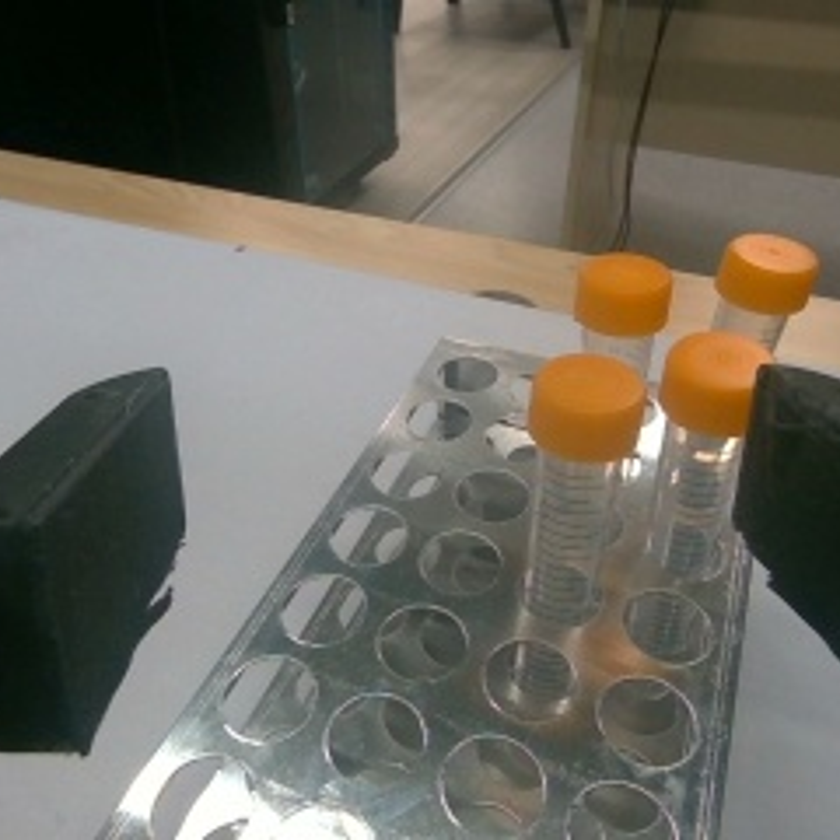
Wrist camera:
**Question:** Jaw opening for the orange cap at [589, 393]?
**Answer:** 2.0 cm

